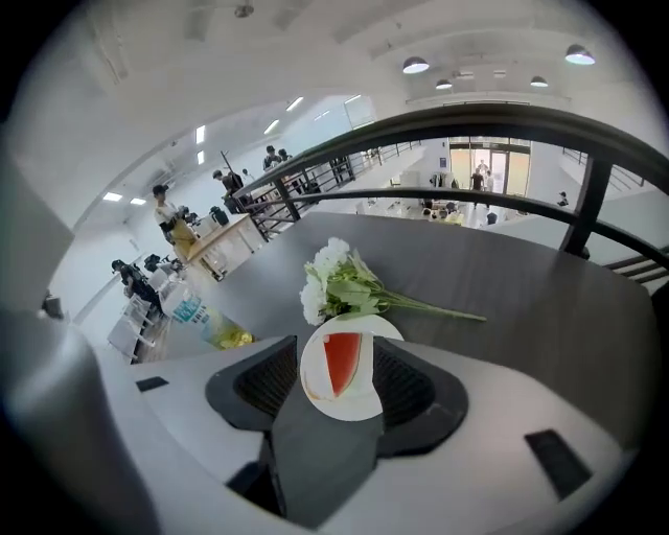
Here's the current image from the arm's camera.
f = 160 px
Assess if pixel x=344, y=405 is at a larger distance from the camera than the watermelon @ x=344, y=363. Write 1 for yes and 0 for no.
0
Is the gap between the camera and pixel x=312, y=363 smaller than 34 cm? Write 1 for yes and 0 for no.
1
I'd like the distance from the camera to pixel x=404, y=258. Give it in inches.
12.4 in
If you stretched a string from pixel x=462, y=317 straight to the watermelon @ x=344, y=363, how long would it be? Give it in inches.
7.2 in
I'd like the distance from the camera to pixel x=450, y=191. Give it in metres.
0.376 m
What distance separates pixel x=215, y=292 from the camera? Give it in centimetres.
49.9 cm
